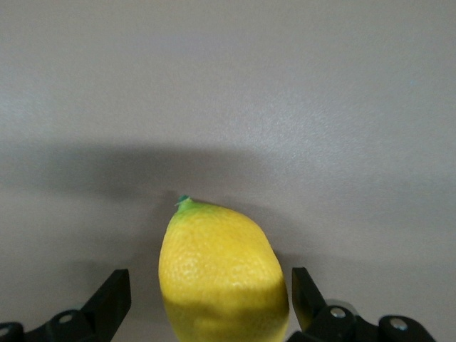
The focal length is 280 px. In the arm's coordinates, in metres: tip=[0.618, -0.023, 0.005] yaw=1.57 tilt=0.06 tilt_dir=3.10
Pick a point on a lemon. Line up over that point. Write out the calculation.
Lemon: at (224, 288)
Where the gripper would land: (211, 272)
Offset right in the image ≈ 0.008 m
Offset up in the image ≈ 0.011 m, after correcting for the viewing angle (in raw pixels, the point is below the landing spot)
Image right, in the arm's axes = (cos(yaw), sin(yaw)) = (cos(1.57), sin(1.57)) = (0.001, 1.000)
Image up, in the arm's axes = (-sin(yaw), cos(yaw)) = (-1.000, 0.001)
Move = offset right × image right + offset up × image up = 0.008 × (0.001, 1.000) + 0.011 × (-1.000, 0.001) = (-0.011, 0.008) m
New position = tip + move = (0.618, -0.023) + (-0.011, 0.008) = (0.607, -0.015) m
Length of the move = √((-0.011)² + 0.008²) = 0.014 m
Lined up to begin with (within 0.02 m)? 0.014 < 0.02, so yes
